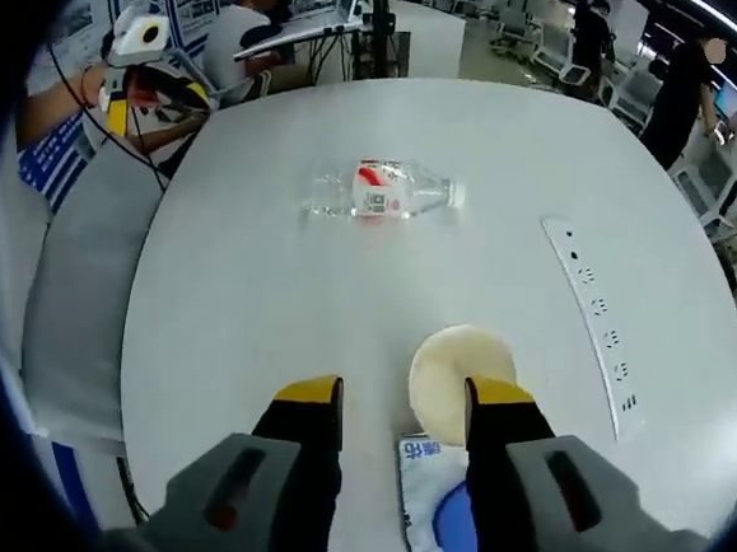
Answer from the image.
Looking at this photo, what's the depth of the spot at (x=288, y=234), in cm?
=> Close to 29.9 cm.
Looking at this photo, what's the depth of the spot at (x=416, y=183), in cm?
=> Close to 25.8 cm.
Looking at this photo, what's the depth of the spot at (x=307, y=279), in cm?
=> Close to 27.1 cm.
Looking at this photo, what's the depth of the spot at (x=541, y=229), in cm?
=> Close to 28.0 cm.
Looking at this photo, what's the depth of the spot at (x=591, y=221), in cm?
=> Close to 28.1 cm.
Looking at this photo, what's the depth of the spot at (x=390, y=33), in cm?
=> Close to 45.8 cm.
